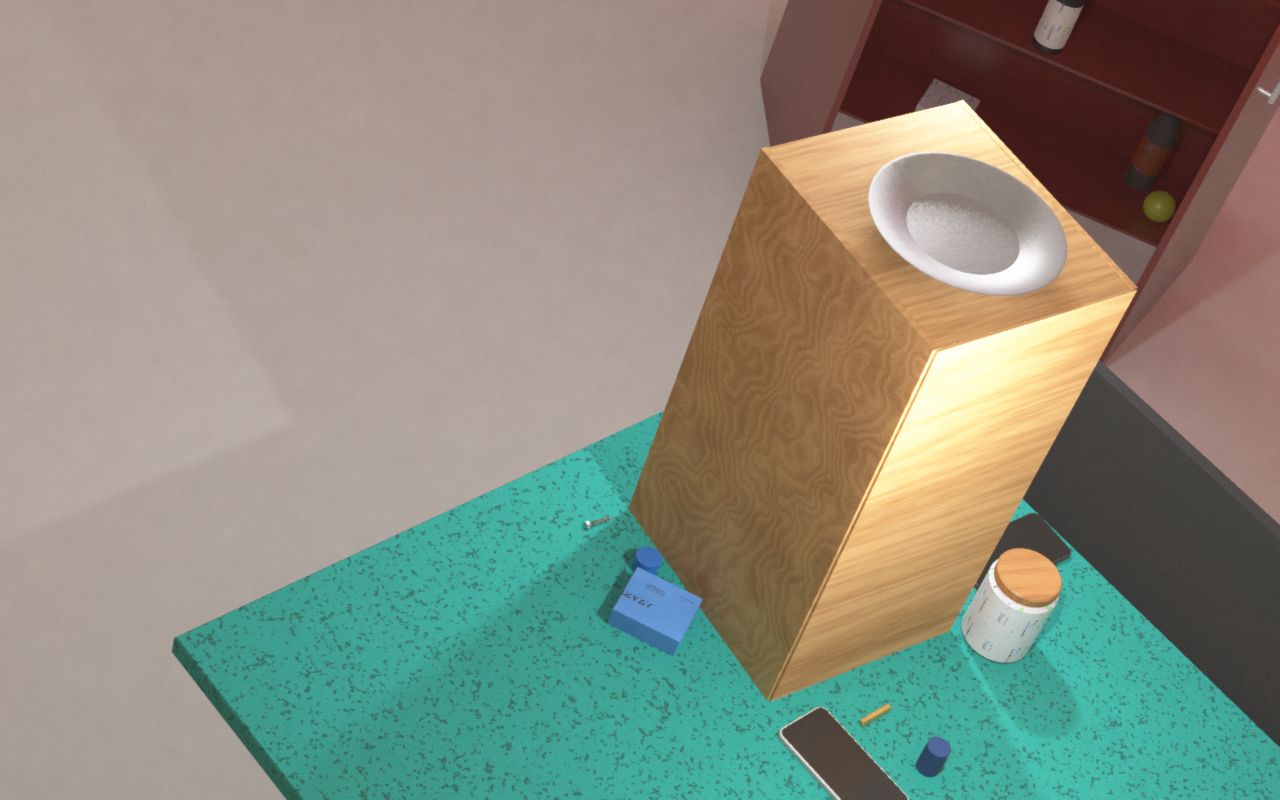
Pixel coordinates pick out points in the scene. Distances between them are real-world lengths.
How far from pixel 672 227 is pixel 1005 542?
55.89 inches

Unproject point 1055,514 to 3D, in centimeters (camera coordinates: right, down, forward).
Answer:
(56.4, 15.5, 316.8)

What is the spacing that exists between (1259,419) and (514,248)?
54.77 inches

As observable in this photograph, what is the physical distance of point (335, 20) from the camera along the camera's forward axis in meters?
4.386

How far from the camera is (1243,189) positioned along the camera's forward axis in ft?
15.516

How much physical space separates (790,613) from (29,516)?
1342mm

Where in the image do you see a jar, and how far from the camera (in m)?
(1012,605), 2.741 m

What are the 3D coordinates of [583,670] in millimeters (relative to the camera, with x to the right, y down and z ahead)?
(-64, 307, 2652)

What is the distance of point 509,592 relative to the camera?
8.871ft

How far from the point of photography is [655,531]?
279.9 centimetres

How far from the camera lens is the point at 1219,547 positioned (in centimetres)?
296.7

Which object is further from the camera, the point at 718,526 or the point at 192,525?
the point at 192,525

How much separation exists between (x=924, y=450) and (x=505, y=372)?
152.9 centimetres

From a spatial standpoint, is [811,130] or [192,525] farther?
[811,130]

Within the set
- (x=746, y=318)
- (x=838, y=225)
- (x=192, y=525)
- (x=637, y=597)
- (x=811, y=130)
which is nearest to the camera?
(x=838, y=225)

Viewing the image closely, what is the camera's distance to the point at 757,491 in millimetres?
2596

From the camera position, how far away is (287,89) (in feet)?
13.832

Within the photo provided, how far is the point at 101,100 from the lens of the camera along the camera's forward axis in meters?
4.074

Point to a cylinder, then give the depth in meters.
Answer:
(647, 560), 2.758 meters
